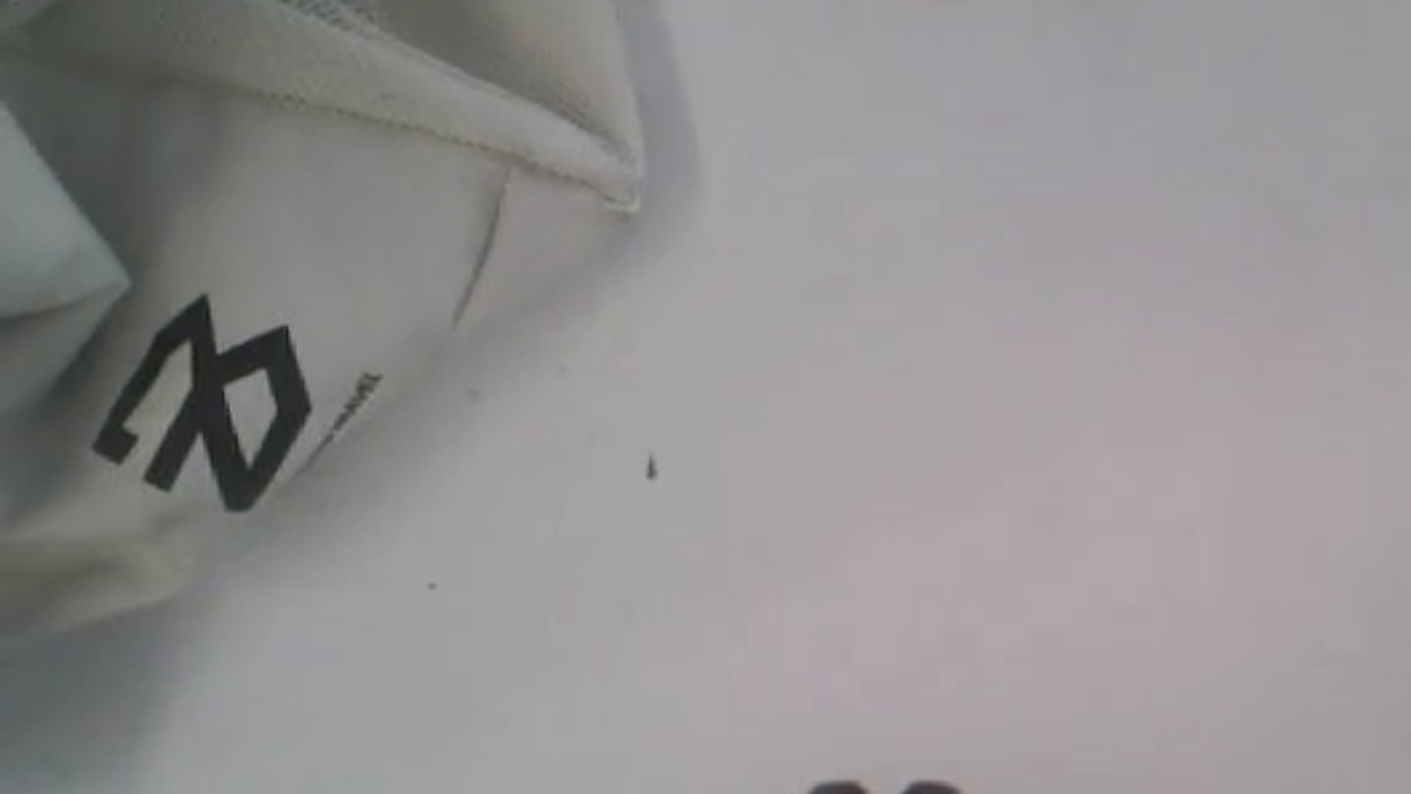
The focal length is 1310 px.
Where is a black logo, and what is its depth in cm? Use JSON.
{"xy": [201, 397], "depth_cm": 24.5}
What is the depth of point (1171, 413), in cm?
28.9
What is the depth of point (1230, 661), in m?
0.292
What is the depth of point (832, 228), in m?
0.285
